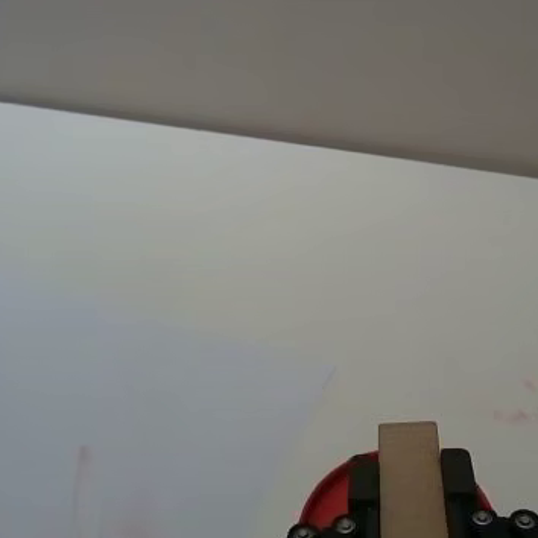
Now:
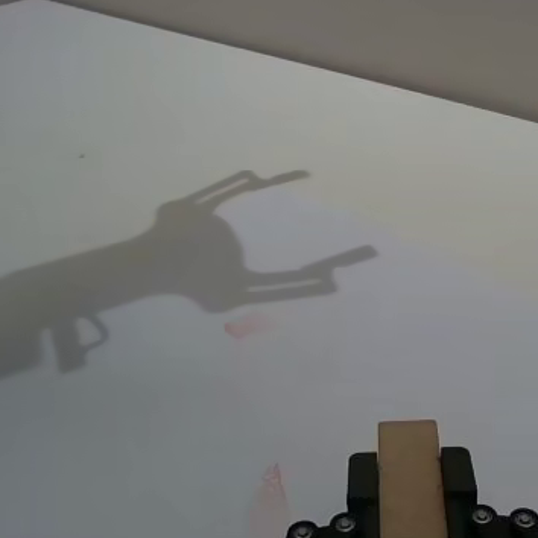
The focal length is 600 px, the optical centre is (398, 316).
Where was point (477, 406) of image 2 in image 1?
[11, 407]
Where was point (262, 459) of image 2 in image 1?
out of view
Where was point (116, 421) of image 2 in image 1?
out of view
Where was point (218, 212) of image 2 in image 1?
out of view
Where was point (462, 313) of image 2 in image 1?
[23, 321]
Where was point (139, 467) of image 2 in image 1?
out of view
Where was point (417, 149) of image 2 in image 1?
[27, 166]
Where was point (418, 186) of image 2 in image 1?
[17, 203]
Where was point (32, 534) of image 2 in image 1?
out of view
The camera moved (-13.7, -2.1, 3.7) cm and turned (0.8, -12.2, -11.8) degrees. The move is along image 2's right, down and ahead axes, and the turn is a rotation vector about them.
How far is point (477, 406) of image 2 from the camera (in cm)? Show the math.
Same point in image 1: (11, 407)
Lens distortion: small
Corrected for the turn = (11, 407) rotated by (-0.8, 12.2, 11.8) degrees = (161, 345)
Disparity in x = 161 - 477 = -316 px
Pixels from centre = 161 - 398 = -237 px
Depth = (focal length * move right - pixels from centre * move ahead) / disparity = (600 * (-13.7) - (-237) * 3.7) / (-316) = (-8220 - (-876.9)) / (-316) = -7343.1 / (-316) = 23.2 cm
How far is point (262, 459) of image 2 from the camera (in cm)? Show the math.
Same point in image 1: out of view, so can't triangulate
Depth by eye: about 21.4 cm
